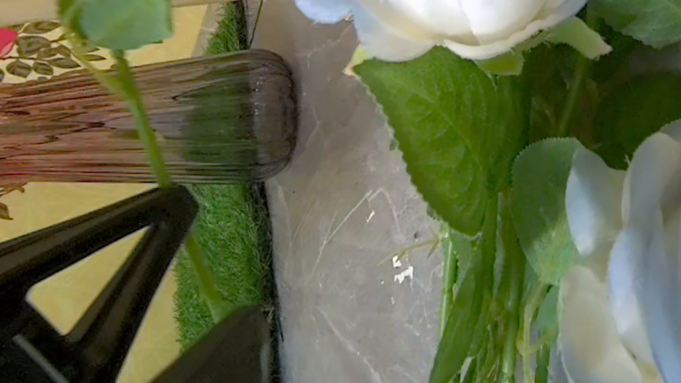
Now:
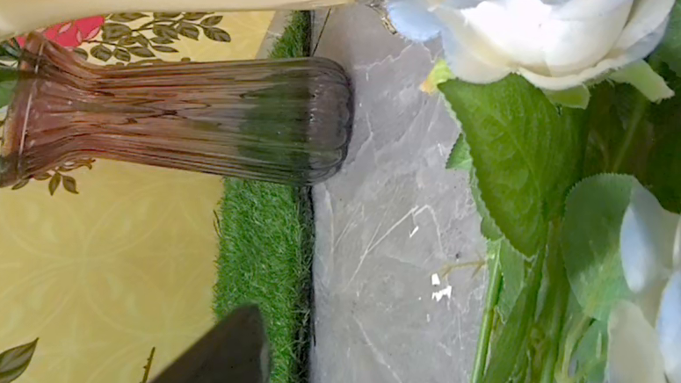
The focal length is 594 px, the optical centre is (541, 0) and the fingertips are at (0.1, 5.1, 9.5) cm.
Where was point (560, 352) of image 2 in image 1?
[520, 322]
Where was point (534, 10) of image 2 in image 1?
out of view
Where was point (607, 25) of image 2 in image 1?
out of view
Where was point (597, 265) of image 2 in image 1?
[549, 231]
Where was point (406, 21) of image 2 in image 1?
[313, 2]
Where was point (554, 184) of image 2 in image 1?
[497, 155]
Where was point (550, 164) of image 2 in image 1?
[490, 135]
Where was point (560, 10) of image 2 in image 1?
out of view
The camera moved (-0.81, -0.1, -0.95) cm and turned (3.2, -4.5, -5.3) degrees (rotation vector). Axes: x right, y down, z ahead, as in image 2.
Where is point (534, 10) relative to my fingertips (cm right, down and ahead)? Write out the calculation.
In image 1: out of view, so can't triangulate
Estimated depth ≈ 14.9 cm
Right of the camera = (x - centre x) · depth / focal length = (534 - 541) · 14.9 / 594 = -0.2 cm
Down from the camera = (y - centre y) · depth / focal length = (10 - 0) · 14.9 / 594 = 0.3 cm
From the fingertips = (right, down, depth) - fingertips = (-0.2, 0.3, 14.9) - (0.1, 5.1, 9.5) = (-0.3, -4.8, 5.4) cm
Is that point where the fingertips would close? no
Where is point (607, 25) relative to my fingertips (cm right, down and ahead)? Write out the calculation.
In image 1: out of view, so can't triangulate
Estimated depth ≈ 15.5 cm
Right of the camera = (x - centre x) · depth / focal length = (607 - 541) · 15.5 / 594 = 1.7 cm
Down from the camera = (y - centre y) · depth / focal length = (25 - 0) · 15.5 / 594 = 0.7 cm
From the fingertips = (right, down, depth) - fingertips = (1.7, 0.7, 15.5) - (0.1, 5.1, 9.5) = (1.6, -4.4, 6.0) cm
Is that point where the fingertips would close? no
